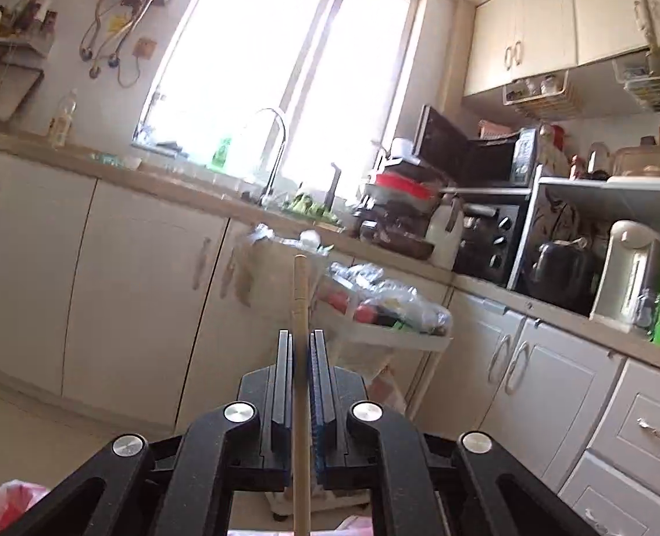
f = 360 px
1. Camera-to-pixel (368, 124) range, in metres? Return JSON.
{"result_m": 1.6}
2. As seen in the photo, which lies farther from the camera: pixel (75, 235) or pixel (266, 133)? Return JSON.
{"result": "pixel (266, 133)"}
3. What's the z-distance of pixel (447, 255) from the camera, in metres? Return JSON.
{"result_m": 1.3}
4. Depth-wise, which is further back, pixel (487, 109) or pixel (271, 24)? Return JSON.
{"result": "pixel (487, 109)"}
